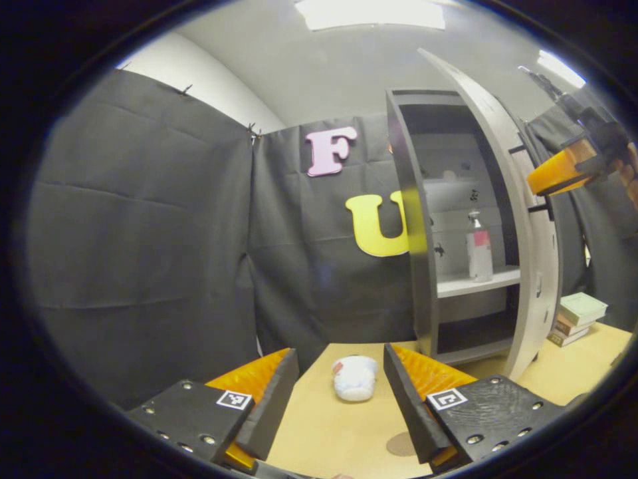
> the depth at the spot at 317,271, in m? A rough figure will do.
0.30 m
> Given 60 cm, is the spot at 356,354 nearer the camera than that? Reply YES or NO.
YES
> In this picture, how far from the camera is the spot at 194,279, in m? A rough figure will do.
0.24 m
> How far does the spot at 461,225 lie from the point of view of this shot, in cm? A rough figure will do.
21 cm
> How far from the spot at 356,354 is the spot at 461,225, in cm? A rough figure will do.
23 cm
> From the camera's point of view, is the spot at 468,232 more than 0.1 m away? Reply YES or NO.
YES
